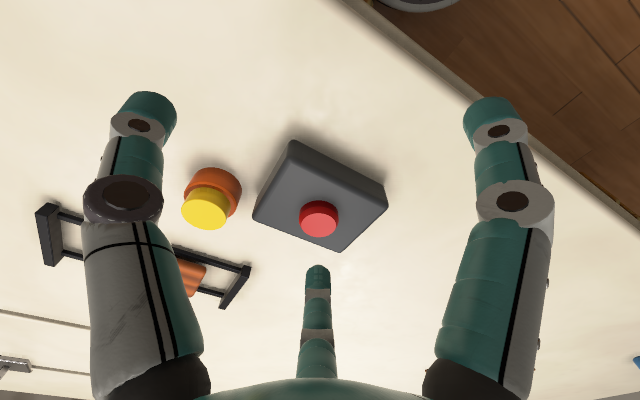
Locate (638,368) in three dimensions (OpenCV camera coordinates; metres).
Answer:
(1.091, 0.577, 0.888)

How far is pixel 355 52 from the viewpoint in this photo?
261 millimetres

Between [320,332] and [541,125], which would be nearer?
[320,332]

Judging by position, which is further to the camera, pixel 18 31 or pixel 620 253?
pixel 620 253

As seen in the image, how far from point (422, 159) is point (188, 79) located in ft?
0.967

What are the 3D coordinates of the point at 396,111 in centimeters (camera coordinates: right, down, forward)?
(8.9, -10.3, 30.1)

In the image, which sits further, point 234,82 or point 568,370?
point 568,370

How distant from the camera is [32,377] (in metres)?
1.011

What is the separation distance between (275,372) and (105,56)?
3.396 ft

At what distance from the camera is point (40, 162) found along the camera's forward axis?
35.1 centimetres

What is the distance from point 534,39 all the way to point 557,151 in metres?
0.650

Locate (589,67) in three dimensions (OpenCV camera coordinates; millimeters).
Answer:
(1151, -566, 1108)

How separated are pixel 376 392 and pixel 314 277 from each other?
11.9 centimetres

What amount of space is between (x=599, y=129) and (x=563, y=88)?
0.359 metres

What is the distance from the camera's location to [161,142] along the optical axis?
0.263 feet

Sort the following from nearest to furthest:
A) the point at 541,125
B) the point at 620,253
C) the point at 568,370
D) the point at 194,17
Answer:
the point at 194,17, the point at 620,253, the point at 568,370, the point at 541,125

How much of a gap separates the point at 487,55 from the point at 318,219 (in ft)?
3.964

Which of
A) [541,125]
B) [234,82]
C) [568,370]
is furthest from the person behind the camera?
[541,125]

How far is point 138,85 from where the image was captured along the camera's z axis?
0.284 m

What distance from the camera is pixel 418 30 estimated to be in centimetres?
102.4

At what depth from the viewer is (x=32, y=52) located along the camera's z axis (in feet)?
0.863

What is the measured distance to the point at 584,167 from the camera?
4.735 feet

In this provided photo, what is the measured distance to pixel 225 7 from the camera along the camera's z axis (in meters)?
0.238
